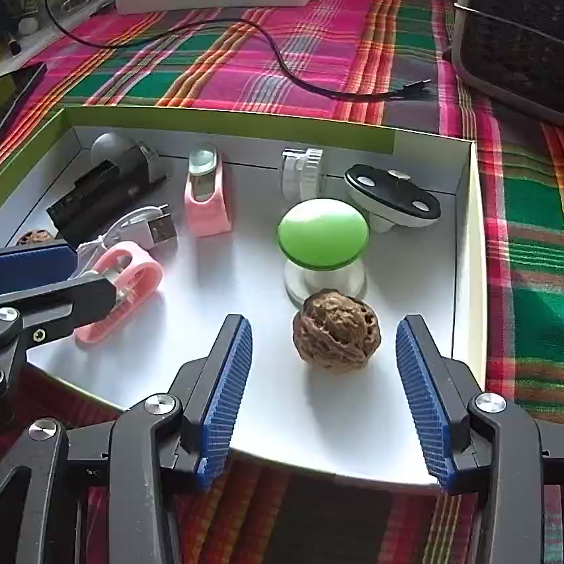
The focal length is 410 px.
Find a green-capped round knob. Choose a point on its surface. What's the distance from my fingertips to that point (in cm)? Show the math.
Where the fingertips would meet: pixel (323, 335), depth ~ 12.9 cm
Green-capped round knob: pixel (321, 235), depth ~ 14.5 cm
Ahead = object depth - fingertip depth = 14.5 - 12.9 = 1.6 cm
Right of the fingertips ~ 0.0 cm
Down from the fingertips ~ -3.2 cm
Straight-line distance = sqrt(ahead**2 + right**2 + down**2) = sqrt(1.6**2 + 0.0**2 + (-3.2)**2) = 3.6 cm
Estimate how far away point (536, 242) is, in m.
0.180
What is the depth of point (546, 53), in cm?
21.1
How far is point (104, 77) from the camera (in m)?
0.304
